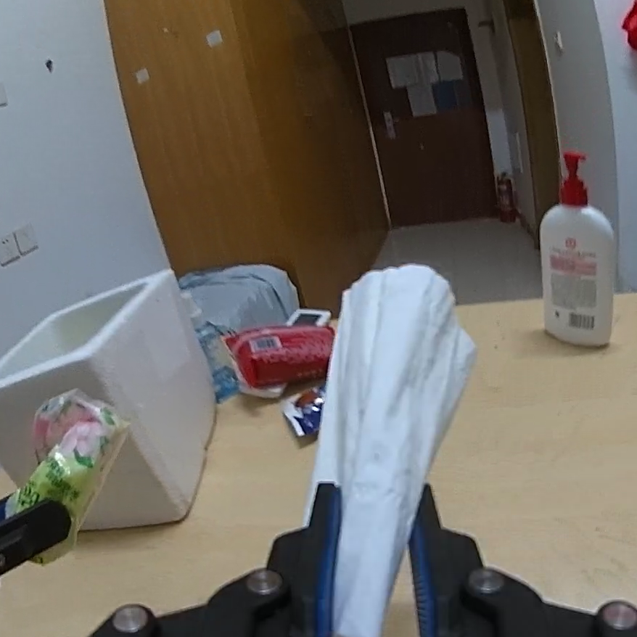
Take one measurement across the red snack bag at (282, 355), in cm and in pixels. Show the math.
True size: about 6.2 cm
Opposite edges: (277, 326), (287, 383)
Size in the image = sqrt((287 - 277)^2 + (383 - 326)^2) = 58 px
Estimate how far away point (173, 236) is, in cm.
173.0
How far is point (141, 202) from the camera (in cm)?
159.3
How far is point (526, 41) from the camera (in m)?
2.047
